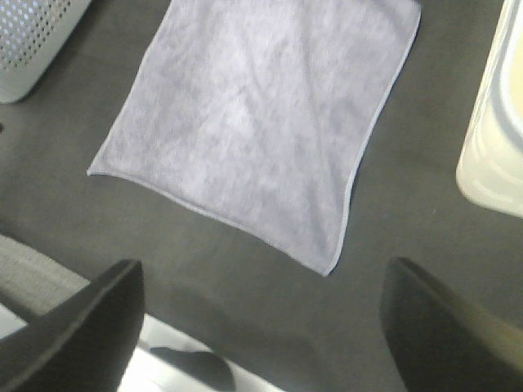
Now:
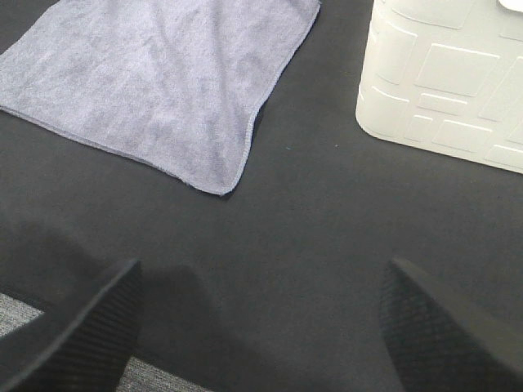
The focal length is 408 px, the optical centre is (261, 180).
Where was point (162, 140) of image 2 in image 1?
[268, 208]
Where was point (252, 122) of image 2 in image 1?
[349, 189]
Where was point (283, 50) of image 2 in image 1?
[379, 86]
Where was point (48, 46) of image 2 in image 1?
[156, 102]
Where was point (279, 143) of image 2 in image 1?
[376, 209]
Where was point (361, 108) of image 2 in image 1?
[462, 182]
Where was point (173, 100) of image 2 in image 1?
[273, 162]
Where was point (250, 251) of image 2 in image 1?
[354, 323]
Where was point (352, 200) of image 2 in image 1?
[449, 275]
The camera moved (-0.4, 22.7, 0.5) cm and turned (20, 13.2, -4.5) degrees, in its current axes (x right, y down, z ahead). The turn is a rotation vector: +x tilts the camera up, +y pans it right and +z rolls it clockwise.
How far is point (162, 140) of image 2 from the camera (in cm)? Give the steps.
Same point in image 1: (268, 208)
Lens distortion: small
Without the rotation = (268, 208) rotated by (-20, -13.2, 4.5) degrees = (159, 361)
Parallax in y = 361 − 140 = 221 px
Pixels from centre = 361 − 180 = 181 px
Depth = (focal length × move down − pixels from centre × move ahead) / parallax = (408 × 22.7 − 181 × 0.5) / 221 = (9261.6 − 90.5) / 221 = 9171.1 / 221 = 41.5 cm
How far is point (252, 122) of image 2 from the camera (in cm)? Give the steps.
Same point in image 1: (349, 189)
Lens distortion: small
Without the rotation = (349, 189) rotated by (-20, -13.2, 4.5) degrees = (249, 341)
Parallax in y = 341 − 122 = 219 px
Pixels from centre = 341 − 180 = 161 px
Depth = (focal length × move down − pixels from centre × move ahead) / parallax = (408 × 22.7 − 161 × 0.5) / 219 = (9261.6 − 80.5) / 219 = 9181.1 / 219 = 41.9 cm
